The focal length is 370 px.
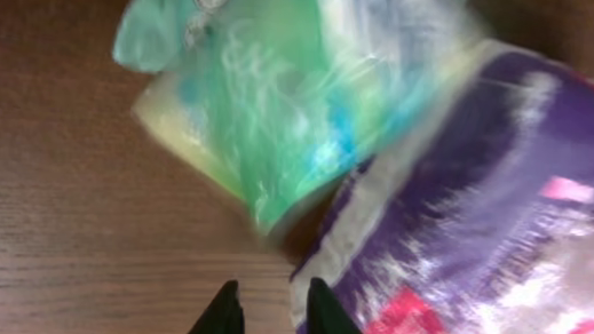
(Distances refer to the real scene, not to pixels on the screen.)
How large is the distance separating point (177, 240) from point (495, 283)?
5.15 inches

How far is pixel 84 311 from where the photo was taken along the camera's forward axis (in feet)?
0.584

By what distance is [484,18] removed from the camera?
0.165m

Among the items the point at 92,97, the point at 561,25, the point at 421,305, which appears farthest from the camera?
the point at 561,25

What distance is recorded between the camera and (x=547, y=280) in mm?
121

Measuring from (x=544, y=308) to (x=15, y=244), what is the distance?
0.702ft

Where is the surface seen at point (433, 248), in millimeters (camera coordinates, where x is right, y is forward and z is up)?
(42, 118, -26)

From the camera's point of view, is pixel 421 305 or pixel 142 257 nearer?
pixel 421 305

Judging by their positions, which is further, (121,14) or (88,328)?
(88,328)

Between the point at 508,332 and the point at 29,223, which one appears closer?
the point at 508,332

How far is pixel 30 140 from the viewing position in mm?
148

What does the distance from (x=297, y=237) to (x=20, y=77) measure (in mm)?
137

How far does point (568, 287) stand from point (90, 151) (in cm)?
18.4

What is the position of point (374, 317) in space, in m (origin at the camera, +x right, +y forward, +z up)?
(0.027, 0.132, -0.053)

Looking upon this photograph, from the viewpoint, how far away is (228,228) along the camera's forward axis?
176mm

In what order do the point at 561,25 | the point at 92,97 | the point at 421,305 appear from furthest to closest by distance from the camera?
1. the point at 561,25
2. the point at 92,97
3. the point at 421,305

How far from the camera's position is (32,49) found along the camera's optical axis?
0.453 feet

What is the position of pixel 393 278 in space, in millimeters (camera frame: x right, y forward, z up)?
(32, 127, -38)

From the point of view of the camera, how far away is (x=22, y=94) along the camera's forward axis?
0.142 metres

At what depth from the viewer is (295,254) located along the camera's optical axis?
0.613ft

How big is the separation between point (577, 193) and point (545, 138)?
23 millimetres

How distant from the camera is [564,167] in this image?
10.2 cm

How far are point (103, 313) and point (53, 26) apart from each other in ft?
0.442
